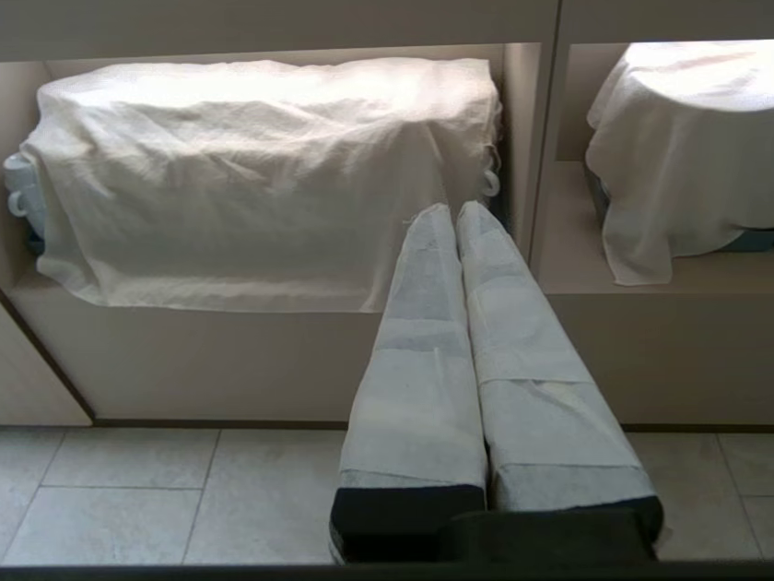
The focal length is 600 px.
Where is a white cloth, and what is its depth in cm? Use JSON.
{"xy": [240, 176], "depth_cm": 89.4}
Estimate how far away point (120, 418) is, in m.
1.193
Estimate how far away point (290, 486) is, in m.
1.122
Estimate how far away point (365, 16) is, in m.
0.612
